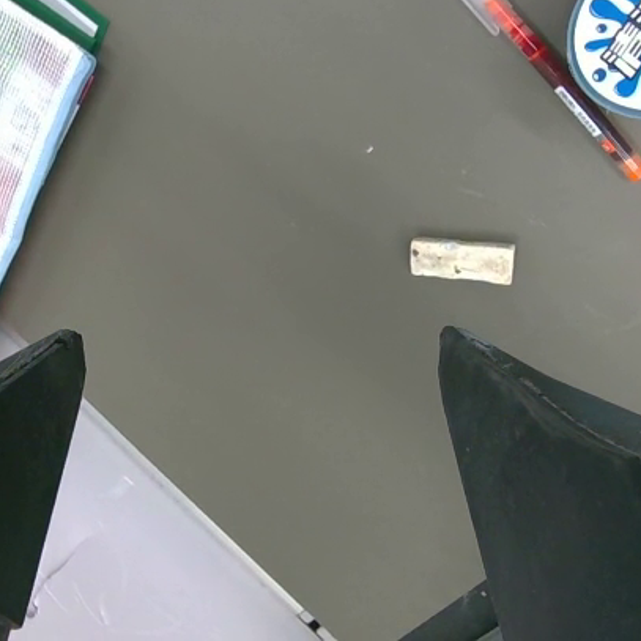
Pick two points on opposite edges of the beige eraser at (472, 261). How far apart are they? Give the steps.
True size: about 5.2 cm
Opposite edges: (412, 257), (512, 265)
Apparent size = sqrt((512 - 412)^2 + (265 - 257)^2) = 100 px
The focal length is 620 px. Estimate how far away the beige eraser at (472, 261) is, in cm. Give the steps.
Distance = focal length * true size / apparent size = 620 * 5.2 / 100 = 32.2 cm
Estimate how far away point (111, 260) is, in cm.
46.5
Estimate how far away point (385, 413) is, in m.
0.395
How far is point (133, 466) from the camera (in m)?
0.575
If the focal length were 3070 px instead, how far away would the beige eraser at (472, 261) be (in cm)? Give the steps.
Distance = focal length * true size / apparent size = 3070 * 5.2 / 100 = 159.6 cm
